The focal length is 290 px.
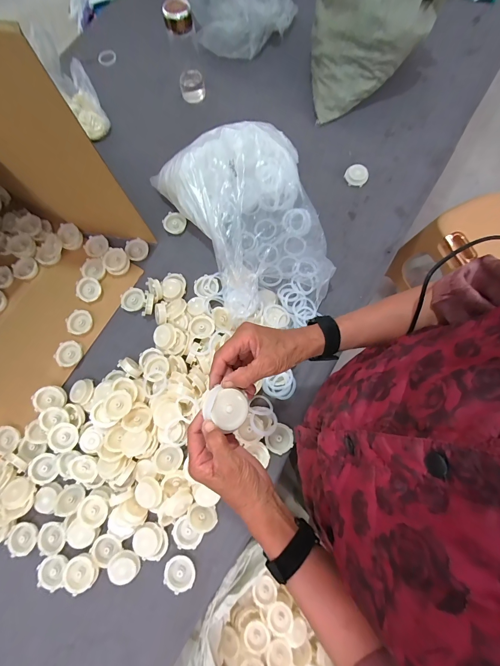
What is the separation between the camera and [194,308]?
678 mm

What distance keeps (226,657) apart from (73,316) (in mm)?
865

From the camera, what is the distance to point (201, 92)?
856 mm

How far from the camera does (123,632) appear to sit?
55.3 centimetres

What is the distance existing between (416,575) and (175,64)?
1.11 meters

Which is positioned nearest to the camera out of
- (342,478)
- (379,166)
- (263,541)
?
(342,478)

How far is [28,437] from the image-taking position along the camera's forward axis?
0.61 meters

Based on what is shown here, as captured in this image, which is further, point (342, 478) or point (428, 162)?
point (428, 162)

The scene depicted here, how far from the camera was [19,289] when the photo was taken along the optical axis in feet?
2.39

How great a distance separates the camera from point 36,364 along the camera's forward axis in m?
0.68

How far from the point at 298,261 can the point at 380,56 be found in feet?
1.91

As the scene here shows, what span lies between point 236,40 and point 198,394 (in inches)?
40.91

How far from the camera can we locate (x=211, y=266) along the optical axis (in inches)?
28.01

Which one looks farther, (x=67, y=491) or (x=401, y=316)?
(x=67, y=491)

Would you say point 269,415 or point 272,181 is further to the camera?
point 272,181

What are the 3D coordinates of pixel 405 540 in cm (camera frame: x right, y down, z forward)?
(10.1, 13.5, 19.0)

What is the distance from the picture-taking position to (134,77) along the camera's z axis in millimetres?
814

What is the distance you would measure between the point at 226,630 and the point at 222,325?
0.72 metres

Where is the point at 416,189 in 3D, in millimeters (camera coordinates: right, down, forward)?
(442, -383, 780)

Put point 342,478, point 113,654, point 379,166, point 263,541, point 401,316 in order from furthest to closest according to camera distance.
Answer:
point 379,166 > point 113,654 > point 401,316 > point 263,541 > point 342,478

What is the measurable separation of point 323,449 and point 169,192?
66.8 cm

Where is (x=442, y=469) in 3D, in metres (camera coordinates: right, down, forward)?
(0.121, 0.085, 0.184)

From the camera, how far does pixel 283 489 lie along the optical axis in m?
1.20
